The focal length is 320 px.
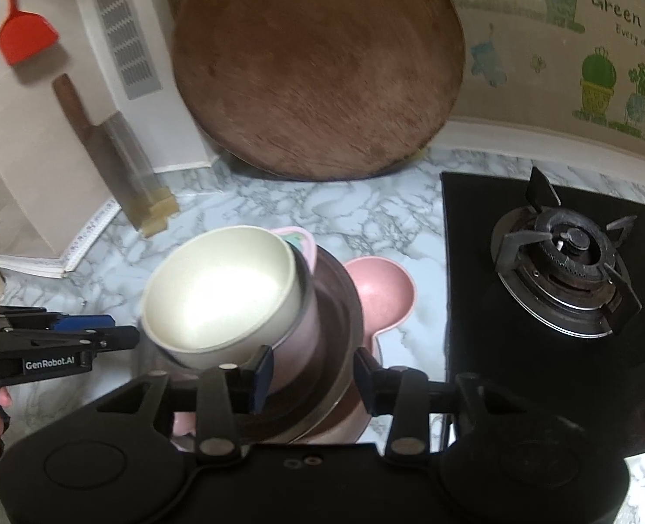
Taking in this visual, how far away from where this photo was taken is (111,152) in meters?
0.411

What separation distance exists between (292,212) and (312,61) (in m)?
0.207

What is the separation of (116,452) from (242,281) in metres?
0.195

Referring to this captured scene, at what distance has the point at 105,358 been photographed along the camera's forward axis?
1.040 feet

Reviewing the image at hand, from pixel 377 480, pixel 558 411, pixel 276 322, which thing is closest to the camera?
pixel 377 480

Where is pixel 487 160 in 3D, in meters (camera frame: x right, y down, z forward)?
(0.278, -0.174, 0.478)

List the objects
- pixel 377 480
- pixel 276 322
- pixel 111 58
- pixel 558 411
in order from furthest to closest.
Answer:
pixel 111 58, pixel 558 411, pixel 276 322, pixel 377 480

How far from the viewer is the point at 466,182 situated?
435 mm

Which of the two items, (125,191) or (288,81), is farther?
(125,191)

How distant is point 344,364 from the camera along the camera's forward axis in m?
0.192

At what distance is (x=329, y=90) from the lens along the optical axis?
0.368 m

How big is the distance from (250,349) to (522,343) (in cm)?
24.6

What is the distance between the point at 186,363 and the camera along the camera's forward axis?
0.160 m

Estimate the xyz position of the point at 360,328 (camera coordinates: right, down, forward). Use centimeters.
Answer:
(2.5, 4.3, 20.6)

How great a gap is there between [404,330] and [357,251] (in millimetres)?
116

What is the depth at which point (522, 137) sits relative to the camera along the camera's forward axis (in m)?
0.451

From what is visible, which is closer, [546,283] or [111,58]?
[546,283]

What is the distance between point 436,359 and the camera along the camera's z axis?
10.62 inches

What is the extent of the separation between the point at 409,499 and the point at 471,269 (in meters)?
0.321

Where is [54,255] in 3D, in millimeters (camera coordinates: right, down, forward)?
(-389, -15, 353)

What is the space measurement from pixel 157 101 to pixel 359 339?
458 millimetres

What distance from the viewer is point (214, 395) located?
0.075m

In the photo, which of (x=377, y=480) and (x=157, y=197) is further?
(x=157, y=197)
